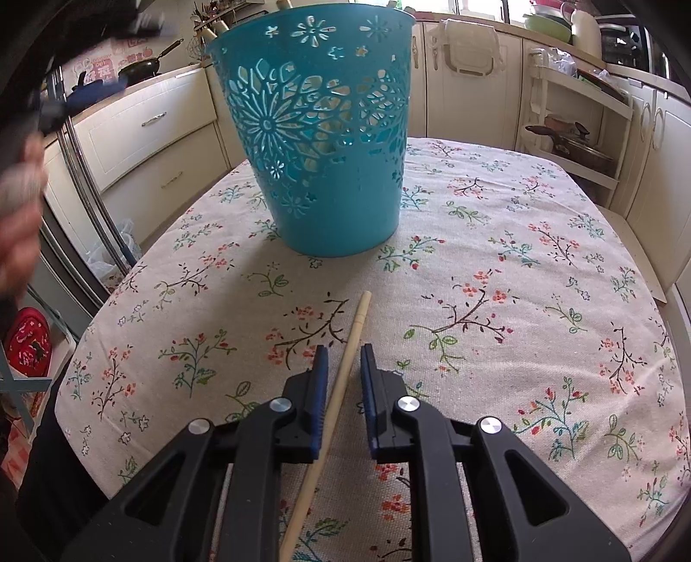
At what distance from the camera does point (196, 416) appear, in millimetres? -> 110 millimetres or so.
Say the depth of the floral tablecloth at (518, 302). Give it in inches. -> Close to 5.4 inches.
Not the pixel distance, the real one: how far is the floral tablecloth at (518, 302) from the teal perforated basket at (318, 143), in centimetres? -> approx 14.6 centimetres
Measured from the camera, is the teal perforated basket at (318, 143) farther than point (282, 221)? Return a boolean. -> False
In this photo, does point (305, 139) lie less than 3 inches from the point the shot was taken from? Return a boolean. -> False
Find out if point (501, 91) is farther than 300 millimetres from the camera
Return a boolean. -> True
